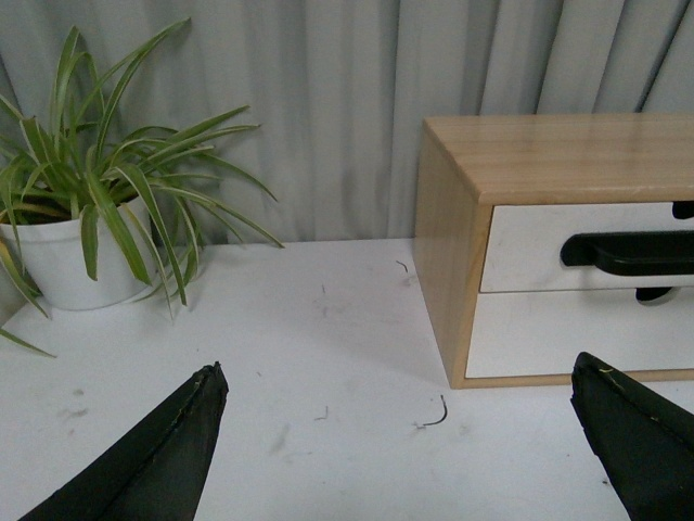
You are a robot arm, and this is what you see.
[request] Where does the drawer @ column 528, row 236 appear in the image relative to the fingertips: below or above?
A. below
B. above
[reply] B. above
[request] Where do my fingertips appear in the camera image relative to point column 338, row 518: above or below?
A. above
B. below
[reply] A. above
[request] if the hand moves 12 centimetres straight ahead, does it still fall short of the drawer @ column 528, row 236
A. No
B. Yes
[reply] B. Yes
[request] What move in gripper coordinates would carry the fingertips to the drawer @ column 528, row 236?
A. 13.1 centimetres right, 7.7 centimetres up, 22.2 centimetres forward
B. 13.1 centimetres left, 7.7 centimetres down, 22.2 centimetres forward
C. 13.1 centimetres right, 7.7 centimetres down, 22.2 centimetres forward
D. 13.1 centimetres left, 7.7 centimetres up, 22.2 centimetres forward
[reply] C. 13.1 centimetres right, 7.7 centimetres down, 22.2 centimetres forward
